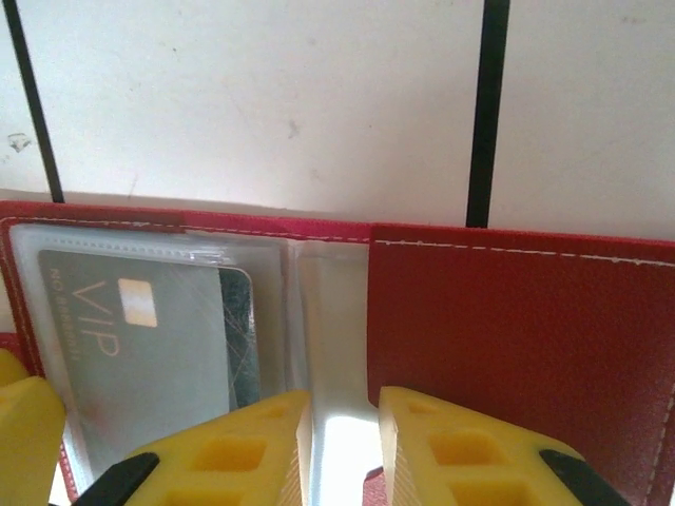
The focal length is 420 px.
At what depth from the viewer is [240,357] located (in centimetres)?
9.2

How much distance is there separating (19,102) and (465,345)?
0.114 m

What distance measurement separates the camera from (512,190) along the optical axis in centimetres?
7.4

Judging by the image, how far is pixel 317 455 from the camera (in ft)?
0.337

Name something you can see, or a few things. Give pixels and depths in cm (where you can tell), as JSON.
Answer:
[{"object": "card", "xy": [137, 348], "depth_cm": 9.9}, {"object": "clear sleeve strip", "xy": [332, 316]}]

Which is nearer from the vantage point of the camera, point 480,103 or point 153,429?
point 480,103

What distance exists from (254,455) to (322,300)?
0.031 m

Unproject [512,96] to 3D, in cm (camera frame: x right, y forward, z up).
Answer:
(2.9, 6.9, 2.7)

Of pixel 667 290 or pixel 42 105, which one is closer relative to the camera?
pixel 667 290

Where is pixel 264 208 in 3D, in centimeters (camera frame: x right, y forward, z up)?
(-1.5, 8.8, 1.0)

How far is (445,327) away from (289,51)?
0.059 m

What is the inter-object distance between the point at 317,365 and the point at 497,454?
4.0 cm

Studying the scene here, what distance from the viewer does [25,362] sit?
12.1cm

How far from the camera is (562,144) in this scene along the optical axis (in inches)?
2.73

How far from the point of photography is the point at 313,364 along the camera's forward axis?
9.2 cm

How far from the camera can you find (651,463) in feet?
0.242

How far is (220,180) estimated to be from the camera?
0.291ft
